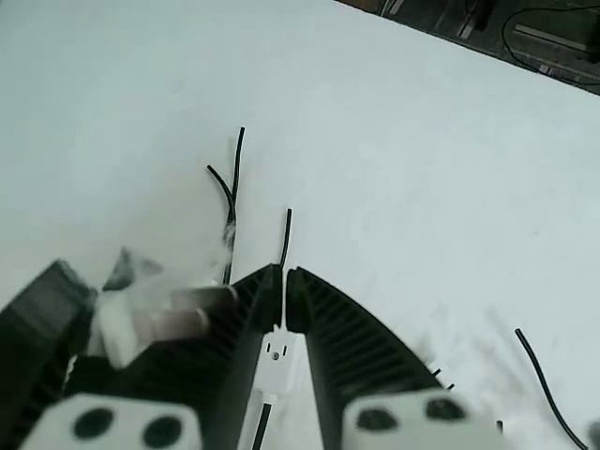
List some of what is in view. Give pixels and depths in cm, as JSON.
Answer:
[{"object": "small white connector", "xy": [274, 352], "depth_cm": 32.5}, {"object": "floor", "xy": [525, 37], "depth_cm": 124.1}]

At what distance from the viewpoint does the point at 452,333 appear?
1.042 feet

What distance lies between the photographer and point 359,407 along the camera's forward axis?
8.0cm

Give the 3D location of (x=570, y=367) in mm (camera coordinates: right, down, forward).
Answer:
(185, 101, 300)

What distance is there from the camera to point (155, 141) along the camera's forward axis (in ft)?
1.36

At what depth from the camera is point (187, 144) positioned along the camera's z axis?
1.338 ft

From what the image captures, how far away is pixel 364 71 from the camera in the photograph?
0.41 metres

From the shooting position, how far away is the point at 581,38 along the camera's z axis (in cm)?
121.5

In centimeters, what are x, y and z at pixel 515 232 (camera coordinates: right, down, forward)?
(16.5, 0.6, 33.9)

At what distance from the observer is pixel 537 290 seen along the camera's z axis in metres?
0.32

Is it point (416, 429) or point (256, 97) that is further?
point (256, 97)

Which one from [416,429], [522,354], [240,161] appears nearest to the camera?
[416,429]

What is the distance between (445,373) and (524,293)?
8.6 cm

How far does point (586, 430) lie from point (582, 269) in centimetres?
11.4

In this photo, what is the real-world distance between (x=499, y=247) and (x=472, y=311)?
0.06 m

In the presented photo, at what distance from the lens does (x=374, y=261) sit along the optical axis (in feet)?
1.13
